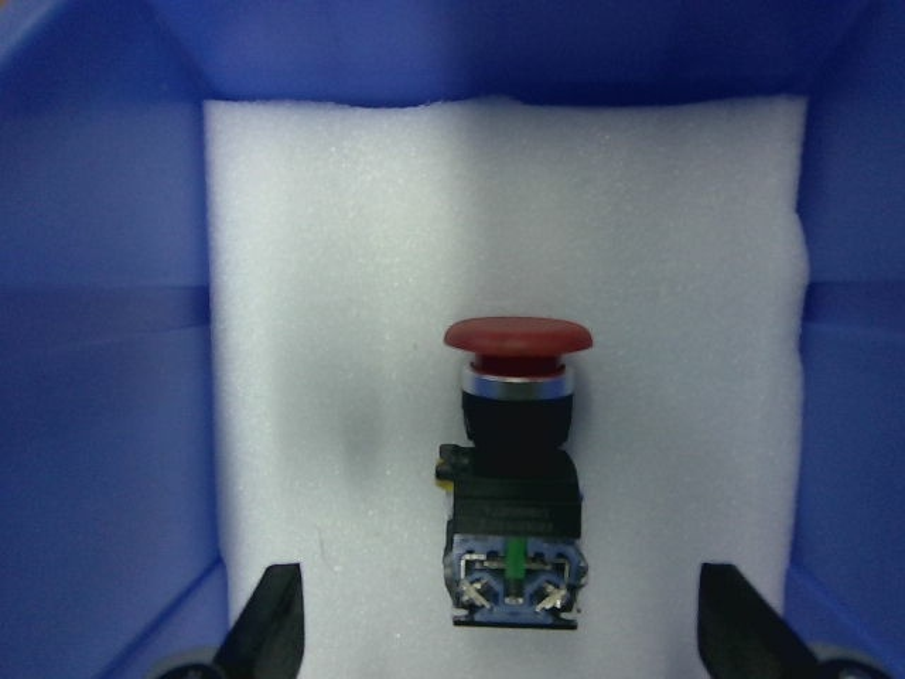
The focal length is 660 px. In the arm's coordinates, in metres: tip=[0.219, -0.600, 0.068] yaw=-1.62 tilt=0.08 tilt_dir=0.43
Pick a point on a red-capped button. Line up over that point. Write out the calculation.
Red-capped button: at (511, 345)
Spot straight below the gripper: (506, 565)
Offset right in the image ≈ 0.001 m
Offset up in the image ≈ 0.056 m
Image right, in the arm's axes = (cos(yaw), sin(yaw)) = (cos(-1.62), sin(-1.62)) = (-0.049, -0.999)
Image up, in the arm's axes = (-sin(yaw), cos(yaw)) = (0.999, -0.049)
Move = offset right × image right + offset up × image up = 0.001 × (-0.049, -0.999) + 0.056 × (0.999, -0.049) = (0.056, -0.004) m
Target = tip + move = (0.219, -0.600) + (0.056, -0.004) = (0.275, -0.604) m
Length of the move = √(0.056² + (-0.004)²) = 0.056 m
Lined up before moving (within 0.02 m)? 0.056 ≥ 0.02, so no
